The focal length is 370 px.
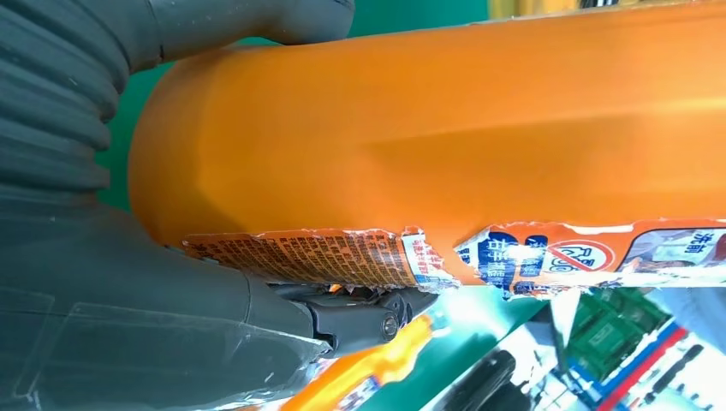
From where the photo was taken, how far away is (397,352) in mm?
429

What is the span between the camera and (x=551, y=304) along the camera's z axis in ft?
2.663

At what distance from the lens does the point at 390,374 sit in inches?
16.95

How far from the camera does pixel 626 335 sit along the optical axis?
2.245 m

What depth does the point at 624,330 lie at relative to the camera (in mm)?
2261

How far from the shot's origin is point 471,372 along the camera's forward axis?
2.460ft

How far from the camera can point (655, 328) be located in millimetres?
2246
